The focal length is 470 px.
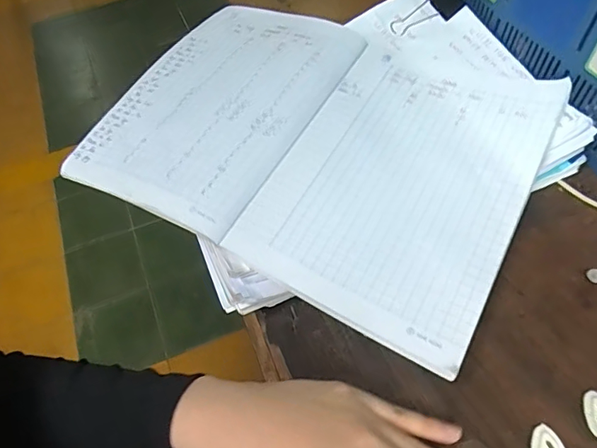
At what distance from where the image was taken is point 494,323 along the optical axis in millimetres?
334

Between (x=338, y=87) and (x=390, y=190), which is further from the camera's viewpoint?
(x=338, y=87)

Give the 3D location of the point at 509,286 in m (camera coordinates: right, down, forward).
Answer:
(0.146, 0.043, 0.347)

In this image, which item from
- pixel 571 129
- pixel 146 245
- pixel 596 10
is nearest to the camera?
pixel 596 10

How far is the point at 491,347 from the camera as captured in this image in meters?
0.324

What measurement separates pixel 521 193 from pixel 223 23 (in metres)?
0.318

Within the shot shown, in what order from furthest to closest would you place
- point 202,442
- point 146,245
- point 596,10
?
point 146,245
point 596,10
point 202,442

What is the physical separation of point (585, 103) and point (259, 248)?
0.275 m

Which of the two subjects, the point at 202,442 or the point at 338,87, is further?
the point at 338,87

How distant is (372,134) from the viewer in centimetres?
38.3

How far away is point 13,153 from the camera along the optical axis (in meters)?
1.572

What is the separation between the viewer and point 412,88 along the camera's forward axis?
412 millimetres

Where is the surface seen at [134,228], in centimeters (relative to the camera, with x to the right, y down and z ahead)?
(-41.7, 1.1, 116.8)

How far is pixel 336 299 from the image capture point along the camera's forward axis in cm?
31.7

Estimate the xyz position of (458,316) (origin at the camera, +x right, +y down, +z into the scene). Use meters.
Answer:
(0.100, 0.058, 0.311)

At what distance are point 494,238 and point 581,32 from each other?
0.544ft

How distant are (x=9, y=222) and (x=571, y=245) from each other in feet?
4.492

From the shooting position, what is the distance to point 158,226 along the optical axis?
3.800 ft

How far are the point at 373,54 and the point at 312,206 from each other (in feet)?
0.587

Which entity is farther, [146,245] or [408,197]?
[146,245]

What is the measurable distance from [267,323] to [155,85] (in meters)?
0.243

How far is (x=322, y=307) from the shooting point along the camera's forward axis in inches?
12.52

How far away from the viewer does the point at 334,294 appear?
318 mm
